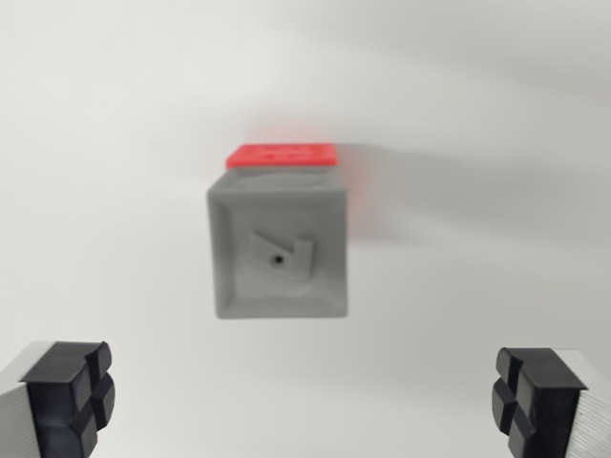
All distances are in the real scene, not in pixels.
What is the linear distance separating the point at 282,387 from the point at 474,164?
0.630 feet

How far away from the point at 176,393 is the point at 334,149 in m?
0.199

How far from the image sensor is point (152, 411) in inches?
13.28

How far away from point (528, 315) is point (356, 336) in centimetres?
11.1

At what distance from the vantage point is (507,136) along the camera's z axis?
282mm

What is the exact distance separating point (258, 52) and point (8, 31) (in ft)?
0.464

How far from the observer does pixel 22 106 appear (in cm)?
28.4

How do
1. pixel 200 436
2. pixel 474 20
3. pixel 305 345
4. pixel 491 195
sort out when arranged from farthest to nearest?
pixel 200 436 → pixel 305 345 → pixel 491 195 → pixel 474 20

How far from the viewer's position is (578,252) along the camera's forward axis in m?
0.300

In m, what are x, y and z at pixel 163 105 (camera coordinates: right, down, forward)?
(-0.087, -0.073, 0.282)

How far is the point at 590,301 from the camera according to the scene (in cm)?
30.8

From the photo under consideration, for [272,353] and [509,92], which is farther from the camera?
[272,353]

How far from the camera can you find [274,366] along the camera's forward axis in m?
0.326

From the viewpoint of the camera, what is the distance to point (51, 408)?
89mm

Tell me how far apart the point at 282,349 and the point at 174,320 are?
7.4 cm

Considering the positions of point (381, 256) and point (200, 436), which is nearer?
point (381, 256)

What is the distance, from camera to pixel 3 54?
0.906 feet

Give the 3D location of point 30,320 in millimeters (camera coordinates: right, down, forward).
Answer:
(-187, 59, 320)

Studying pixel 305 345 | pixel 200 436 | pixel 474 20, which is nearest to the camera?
pixel 474 20

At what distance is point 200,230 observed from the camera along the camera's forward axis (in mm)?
301

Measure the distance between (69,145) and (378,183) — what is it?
0.609ft

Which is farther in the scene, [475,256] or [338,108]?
[475,256]

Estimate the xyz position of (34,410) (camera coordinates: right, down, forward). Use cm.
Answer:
(-5.1, 3.3, 8.9)
